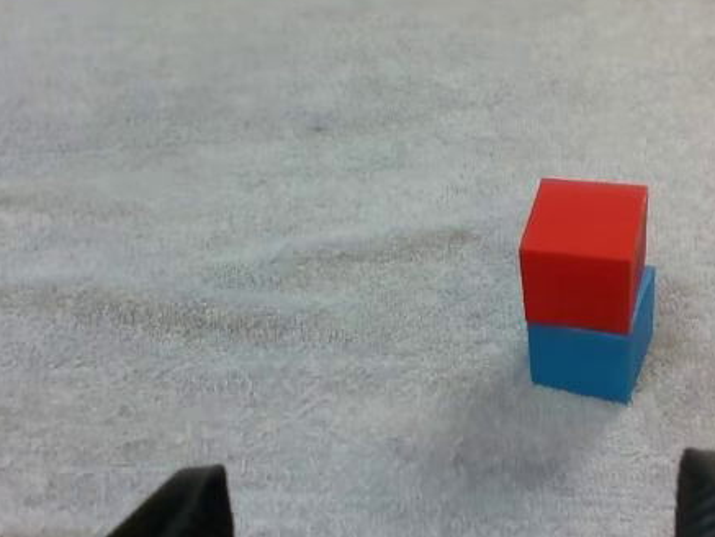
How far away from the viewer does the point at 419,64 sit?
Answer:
581 mm
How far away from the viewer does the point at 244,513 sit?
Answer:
382 mm
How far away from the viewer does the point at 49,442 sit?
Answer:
426 mm
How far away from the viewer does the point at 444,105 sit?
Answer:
550 mm
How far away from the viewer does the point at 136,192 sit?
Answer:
541 mm
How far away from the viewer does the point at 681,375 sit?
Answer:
393 mm
